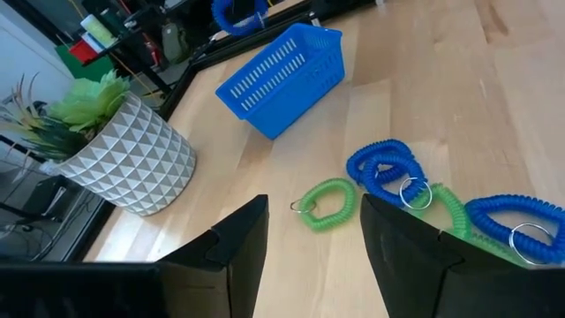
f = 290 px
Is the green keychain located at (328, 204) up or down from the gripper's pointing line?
In the tool frame, pointing straight at the green keychain located at (328, 204) requires the gripper to move down.

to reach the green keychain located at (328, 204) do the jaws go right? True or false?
true

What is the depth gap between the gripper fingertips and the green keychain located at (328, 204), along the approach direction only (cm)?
The green keychain located at (328, 204) is 14 centimetres ahead.

